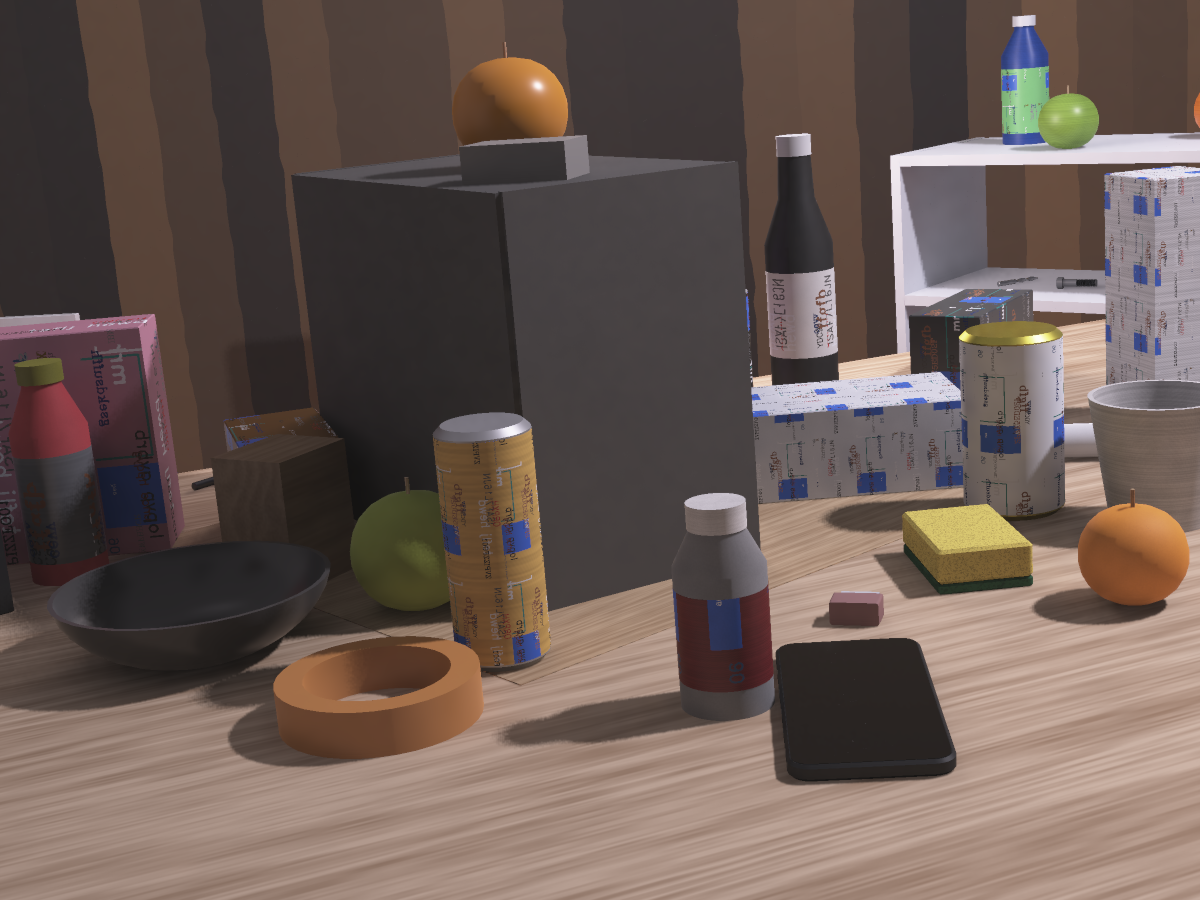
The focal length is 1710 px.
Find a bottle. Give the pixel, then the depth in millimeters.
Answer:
[722,613], 828 millimeters

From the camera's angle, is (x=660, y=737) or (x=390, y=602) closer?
(x=660, y=737)

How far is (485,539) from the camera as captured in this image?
90.7cm

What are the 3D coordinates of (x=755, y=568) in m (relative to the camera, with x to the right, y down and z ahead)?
(0.075, 0.057, 0.831)

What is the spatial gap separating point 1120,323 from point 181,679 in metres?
0.774

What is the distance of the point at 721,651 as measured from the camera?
833mm

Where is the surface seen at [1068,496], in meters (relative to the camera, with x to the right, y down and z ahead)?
(0.319, 0.032, 1.168)

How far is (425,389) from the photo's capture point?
1.094 m

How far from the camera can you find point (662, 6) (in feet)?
12.652

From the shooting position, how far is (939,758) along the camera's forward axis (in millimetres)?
762

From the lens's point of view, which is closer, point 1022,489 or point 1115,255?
point 1022,489

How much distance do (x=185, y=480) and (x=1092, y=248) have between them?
312.0 cm

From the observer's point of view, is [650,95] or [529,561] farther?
[650,95]

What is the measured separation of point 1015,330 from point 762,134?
2907 mm

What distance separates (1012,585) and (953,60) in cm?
316.7

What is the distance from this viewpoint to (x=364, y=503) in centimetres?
122.7

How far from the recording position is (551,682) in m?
0.909

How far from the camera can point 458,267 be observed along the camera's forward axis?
101.7 centimetres

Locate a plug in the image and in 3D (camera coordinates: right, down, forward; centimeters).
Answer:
[856, 608], at (14.3, 8.8, 95.3)
